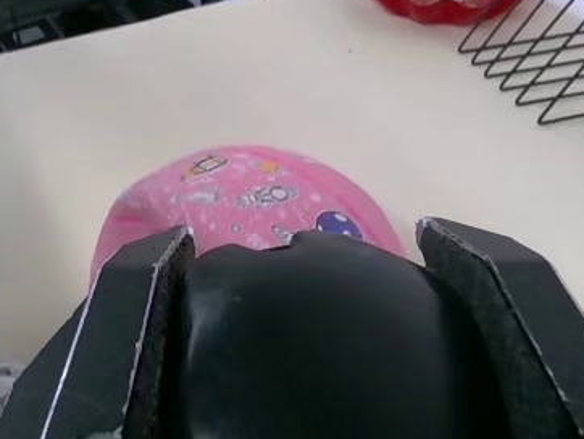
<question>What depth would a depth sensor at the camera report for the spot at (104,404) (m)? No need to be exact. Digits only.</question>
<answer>0.06</answer>
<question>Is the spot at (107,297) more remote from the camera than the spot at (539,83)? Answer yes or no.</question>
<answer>No</answer>
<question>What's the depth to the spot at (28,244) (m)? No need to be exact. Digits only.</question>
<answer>0.49</answer>
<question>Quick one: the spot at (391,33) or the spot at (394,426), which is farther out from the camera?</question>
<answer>spot at (391,33)</answer>
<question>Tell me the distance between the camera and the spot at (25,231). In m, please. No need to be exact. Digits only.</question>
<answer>0.50</answer>
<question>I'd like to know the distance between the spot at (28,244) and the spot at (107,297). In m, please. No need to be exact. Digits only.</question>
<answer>0.46</answer>
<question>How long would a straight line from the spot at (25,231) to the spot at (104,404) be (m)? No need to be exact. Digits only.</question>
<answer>0.48</answer>
